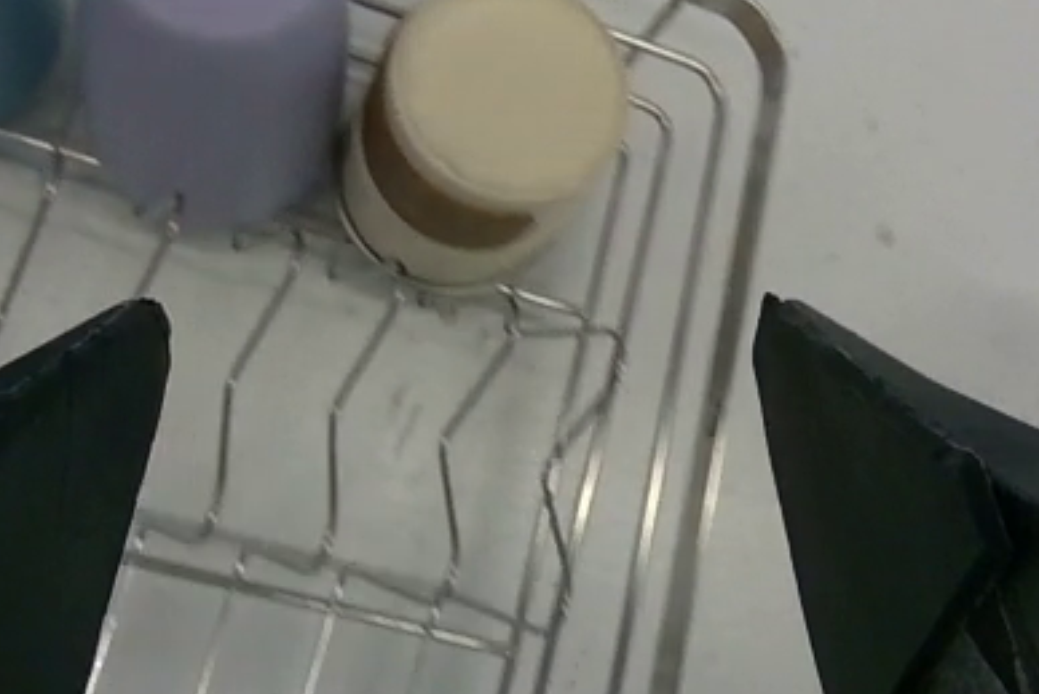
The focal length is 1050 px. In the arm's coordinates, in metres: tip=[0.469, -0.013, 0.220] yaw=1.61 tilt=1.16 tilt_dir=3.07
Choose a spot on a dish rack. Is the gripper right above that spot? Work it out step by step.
Dish rack: at (405, 596)
Where the gripper would land: (321, 470)
Error right in the image ≈ 0.029 m
Error up in the image ≈ -0.038 m
Image right, in the arm's axes = (cos(yaw), sin(yaw)) = (cos(1.61), sin(1.61)) = (-0.039, 0.999)
Image up, in the arm's axes = (-sin(yaw), cos(yaw)) = (-0.999, -0.039)
Move = error right × image right + error up × image up = 0.029 × (-0.039, 0.999) + (-0.038) × (-0.999, -0.039) = (0.037, 0.030) m
New position = tip + move = (0.469, -0.013) + (0.037, 0.030) = (0.506, 0.017) m
Length of the move = √(0.037² + 0.030²) = 0.048 m
Lined up (within 0.02 m)? 0.048 ≥ 0.02, so no
